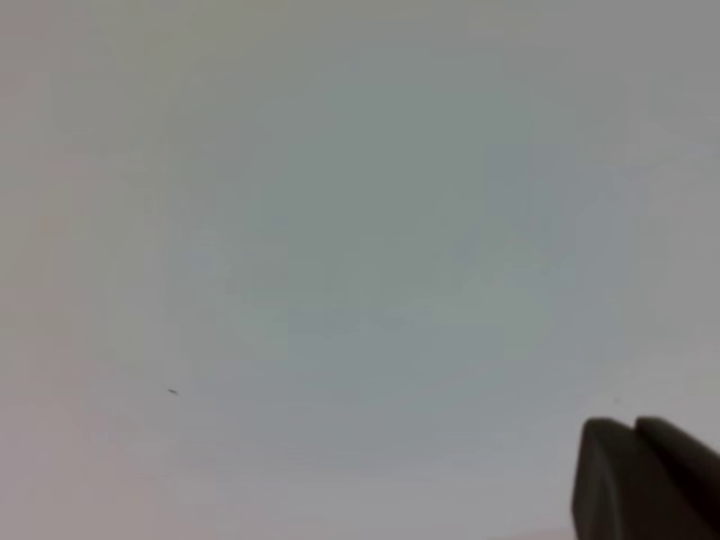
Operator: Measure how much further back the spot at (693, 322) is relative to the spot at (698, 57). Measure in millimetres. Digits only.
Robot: 65
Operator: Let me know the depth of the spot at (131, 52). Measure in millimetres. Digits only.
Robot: 372
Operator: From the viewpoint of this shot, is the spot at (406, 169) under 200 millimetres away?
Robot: No.
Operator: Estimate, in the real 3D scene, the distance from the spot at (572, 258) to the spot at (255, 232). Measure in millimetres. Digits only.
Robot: 197
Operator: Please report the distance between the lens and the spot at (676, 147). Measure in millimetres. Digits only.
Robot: 405
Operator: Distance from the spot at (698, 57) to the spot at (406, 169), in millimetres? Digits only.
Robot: 172
